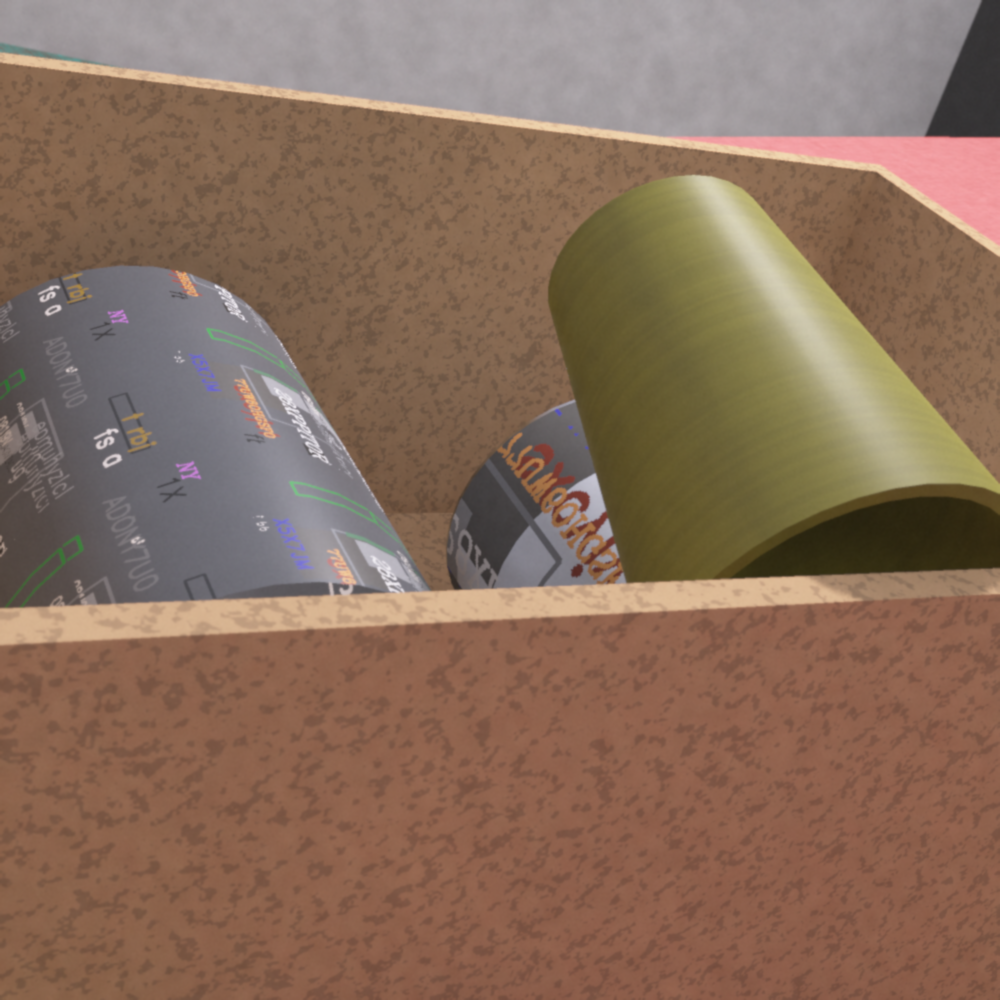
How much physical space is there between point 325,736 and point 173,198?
0.643 feet

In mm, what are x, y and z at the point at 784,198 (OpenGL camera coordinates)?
(80, 85, -427)

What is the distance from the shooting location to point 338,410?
0.406m

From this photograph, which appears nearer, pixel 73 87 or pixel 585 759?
pixel 585 759

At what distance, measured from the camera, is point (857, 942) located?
11.08 inches

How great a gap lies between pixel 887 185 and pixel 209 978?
0.309 metres

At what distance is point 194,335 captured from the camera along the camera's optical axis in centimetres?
30.7

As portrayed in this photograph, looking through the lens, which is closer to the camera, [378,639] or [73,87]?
[378,639]

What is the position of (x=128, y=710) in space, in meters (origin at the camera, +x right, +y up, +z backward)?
(-0.043, -0.025, -0.177)

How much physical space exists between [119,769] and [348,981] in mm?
62

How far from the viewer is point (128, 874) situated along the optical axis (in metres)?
0.193

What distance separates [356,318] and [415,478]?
58mm

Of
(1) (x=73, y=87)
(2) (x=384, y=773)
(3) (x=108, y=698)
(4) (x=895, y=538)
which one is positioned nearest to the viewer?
(3) (x=108, y=698)

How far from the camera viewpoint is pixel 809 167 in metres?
0.424

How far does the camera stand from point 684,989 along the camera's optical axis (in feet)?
0.871

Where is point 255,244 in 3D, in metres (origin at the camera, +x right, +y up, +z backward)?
(-0.059, 0.062, -0.368)

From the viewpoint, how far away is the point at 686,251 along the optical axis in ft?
0.904

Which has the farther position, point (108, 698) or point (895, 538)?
point (895, 538)

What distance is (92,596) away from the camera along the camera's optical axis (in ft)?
0.809

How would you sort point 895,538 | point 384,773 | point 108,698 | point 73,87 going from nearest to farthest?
point 108,698, point 384,773, point 895,538, point 73,87

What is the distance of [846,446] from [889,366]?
0.100 ft

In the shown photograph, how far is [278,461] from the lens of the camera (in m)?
0.275

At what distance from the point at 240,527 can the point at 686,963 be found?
0.350 ft
